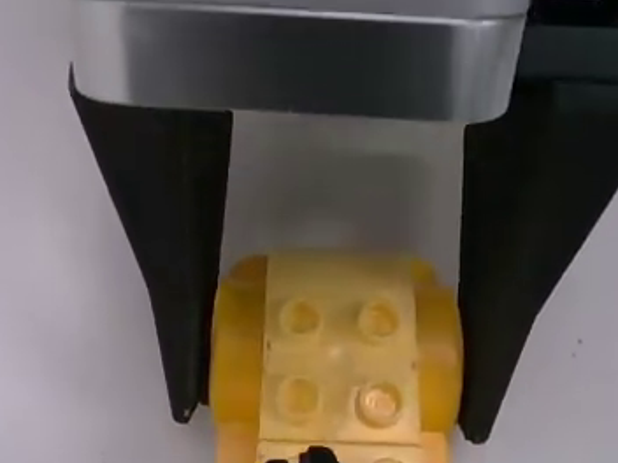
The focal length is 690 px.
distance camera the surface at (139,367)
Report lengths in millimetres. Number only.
178
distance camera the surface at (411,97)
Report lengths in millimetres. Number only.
84
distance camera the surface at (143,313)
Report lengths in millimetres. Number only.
184
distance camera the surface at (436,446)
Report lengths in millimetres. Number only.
145
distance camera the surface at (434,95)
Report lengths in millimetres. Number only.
83
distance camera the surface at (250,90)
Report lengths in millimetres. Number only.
85
